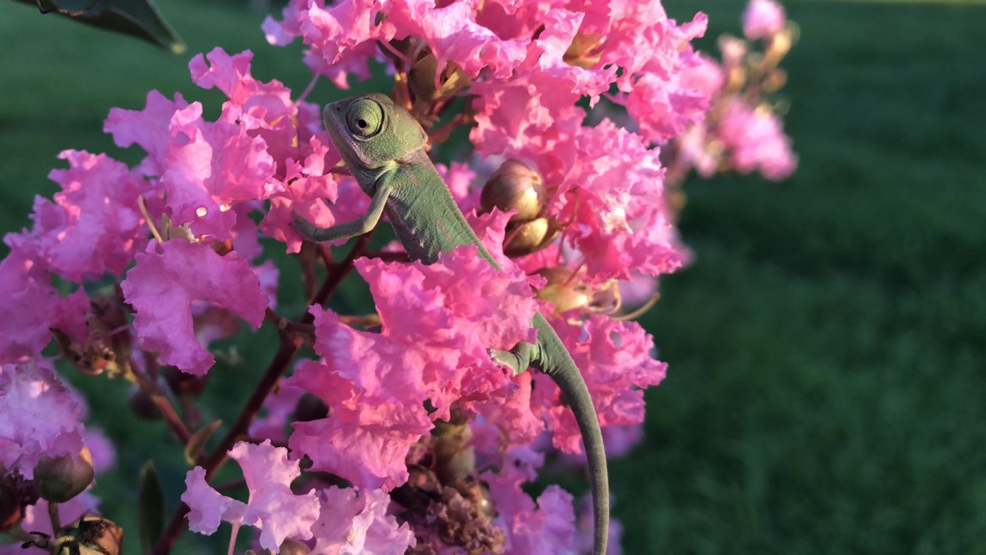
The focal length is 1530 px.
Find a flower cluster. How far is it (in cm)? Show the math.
Pixel: (743, 104)
Edges: (718, 173), (777, 4)
Size in pixels = √((777 − 718)² + (173 − 4)²) = 179 px
Real size ≈ 5.6 cm
Depth = focal length × real size ÷ size in pixels = 1530 × 5.6 ÷ 179 = 47.9 cm
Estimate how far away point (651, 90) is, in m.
0.207
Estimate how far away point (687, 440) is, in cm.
53.1
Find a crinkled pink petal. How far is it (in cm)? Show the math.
Pixel: (181, 292)
Edges: (136, 315), (256, 274)
Size in pixels = √((256 − 136)² + (315 − 274)²) = 127 px
Real size ≈ 1.5 cm
Depth = focal length × real size ÷ size in pixels = 1530 × 1.5 ÷ 127 = 18.1 cm
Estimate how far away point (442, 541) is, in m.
0.200
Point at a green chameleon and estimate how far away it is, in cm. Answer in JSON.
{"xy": [438, 233], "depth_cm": 19.2}
